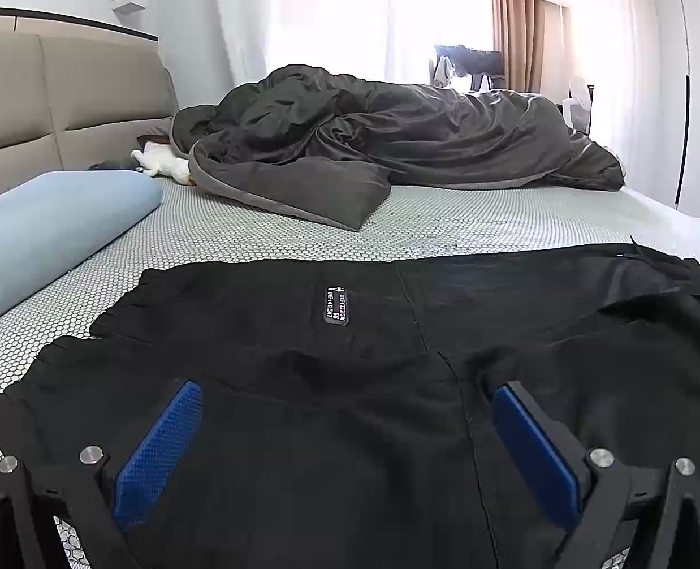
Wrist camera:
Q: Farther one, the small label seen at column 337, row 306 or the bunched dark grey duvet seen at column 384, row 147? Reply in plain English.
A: The farther one is the bunched dark grey duvet.
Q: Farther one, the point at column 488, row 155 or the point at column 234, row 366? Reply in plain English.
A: The farther one is the point at column 488, row 155.
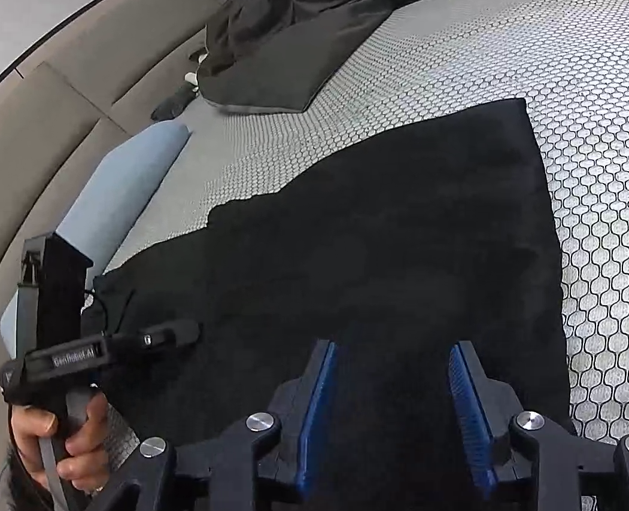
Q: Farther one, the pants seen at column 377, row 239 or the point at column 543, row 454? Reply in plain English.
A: The farther one is the pants seen at column 377, row 239.
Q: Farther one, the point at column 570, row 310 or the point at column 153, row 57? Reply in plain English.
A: The farther one is the point at column 153, row 57.
